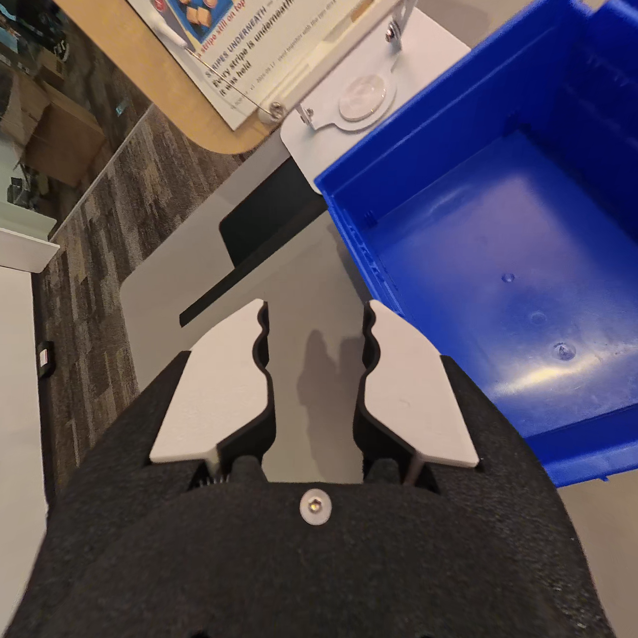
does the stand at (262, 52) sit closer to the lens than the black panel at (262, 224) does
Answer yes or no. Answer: yes
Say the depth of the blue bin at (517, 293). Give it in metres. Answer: 0.250
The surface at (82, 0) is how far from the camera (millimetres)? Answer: 174
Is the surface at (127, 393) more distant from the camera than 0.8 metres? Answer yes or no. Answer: yes
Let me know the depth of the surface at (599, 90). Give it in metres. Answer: 0.193
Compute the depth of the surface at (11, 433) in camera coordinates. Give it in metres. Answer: 1.856
